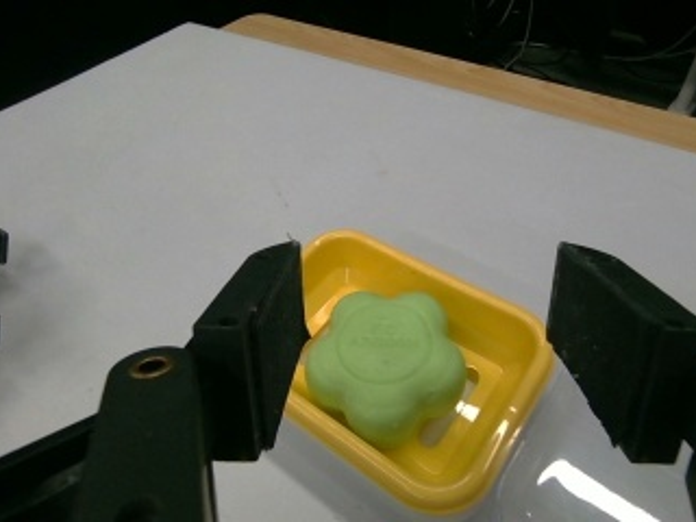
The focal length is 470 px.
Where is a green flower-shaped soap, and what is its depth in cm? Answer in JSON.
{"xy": [388, 359], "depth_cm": 18.2}
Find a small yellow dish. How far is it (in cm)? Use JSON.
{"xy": [477, 451], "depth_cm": 17.3}
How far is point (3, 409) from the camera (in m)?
0.23
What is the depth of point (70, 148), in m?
0.39
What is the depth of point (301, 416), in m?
0.18
